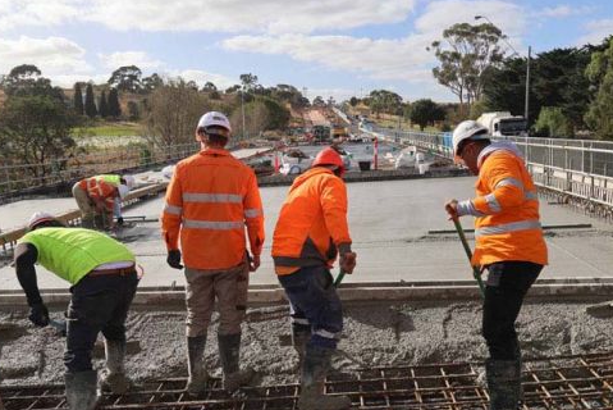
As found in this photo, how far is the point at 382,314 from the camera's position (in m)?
4.89

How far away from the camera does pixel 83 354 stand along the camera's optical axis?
11.9ft

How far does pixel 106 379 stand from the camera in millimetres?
4211

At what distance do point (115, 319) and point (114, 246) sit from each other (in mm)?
556

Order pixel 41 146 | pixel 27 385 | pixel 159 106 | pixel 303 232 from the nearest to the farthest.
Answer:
pixel 303 232
pixel 27 385
pixel 41 146
pixel 159 106

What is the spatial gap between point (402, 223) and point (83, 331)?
265 inches

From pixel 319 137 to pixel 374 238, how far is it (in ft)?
155

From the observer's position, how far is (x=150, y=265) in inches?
288

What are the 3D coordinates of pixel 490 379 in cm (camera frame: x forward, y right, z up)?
(322, 105, -99)

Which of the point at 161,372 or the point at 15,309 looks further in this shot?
the point at 15,309

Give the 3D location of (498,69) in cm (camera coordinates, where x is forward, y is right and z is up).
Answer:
(4559, 1488, 1029)

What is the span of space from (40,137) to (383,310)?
64.1 ft

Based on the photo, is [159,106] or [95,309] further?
[159,106]

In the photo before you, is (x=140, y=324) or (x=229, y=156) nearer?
(x=229, y=156)

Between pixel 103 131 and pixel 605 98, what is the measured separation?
48125 mm

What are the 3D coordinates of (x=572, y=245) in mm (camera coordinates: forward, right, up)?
(7461, 3478, -531)

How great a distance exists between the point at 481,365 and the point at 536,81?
136ft

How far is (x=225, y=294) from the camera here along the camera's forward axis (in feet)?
12.9

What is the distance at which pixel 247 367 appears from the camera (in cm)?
444

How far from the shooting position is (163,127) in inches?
1341

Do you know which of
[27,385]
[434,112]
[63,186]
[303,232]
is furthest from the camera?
[434,112]

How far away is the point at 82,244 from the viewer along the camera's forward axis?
364 cm

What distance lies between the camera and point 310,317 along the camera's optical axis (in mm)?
3628
